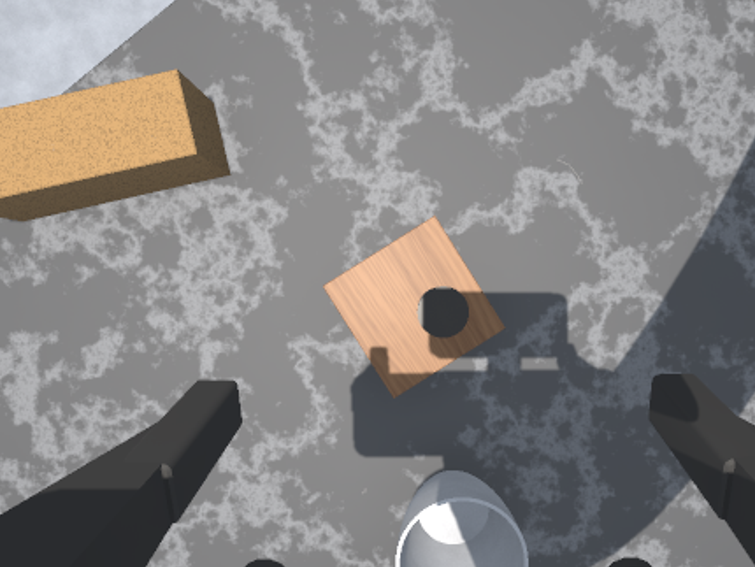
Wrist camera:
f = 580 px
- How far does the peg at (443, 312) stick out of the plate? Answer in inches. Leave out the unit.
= 1.8
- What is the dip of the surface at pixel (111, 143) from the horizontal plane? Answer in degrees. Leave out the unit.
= 0
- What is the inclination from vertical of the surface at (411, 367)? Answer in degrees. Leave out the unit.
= 90
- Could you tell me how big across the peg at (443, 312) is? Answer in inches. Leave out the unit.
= 1.1
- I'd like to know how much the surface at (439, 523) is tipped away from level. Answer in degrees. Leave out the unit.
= 0
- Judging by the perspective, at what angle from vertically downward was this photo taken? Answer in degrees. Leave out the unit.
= 4
